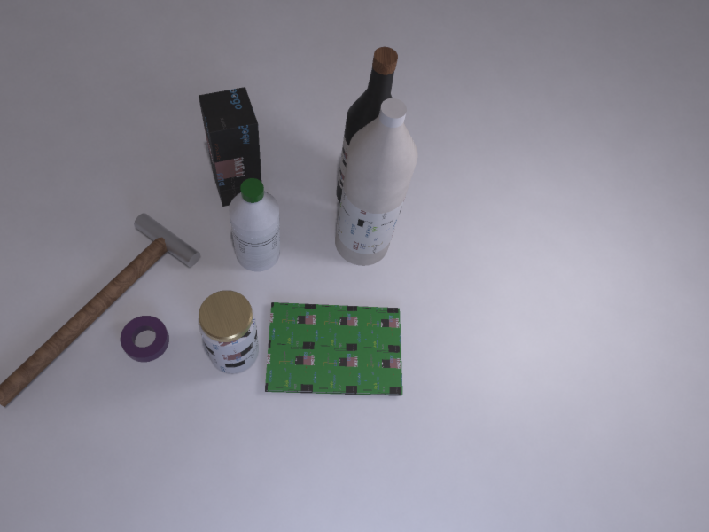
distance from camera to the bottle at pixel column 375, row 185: 72.0 cm
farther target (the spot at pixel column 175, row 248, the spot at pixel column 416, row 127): the spot at pixel column 416, row 127
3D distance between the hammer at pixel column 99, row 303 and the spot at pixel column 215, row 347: 21.9 cm
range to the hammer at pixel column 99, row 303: 81.5 cm
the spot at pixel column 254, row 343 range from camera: 76.8 cm
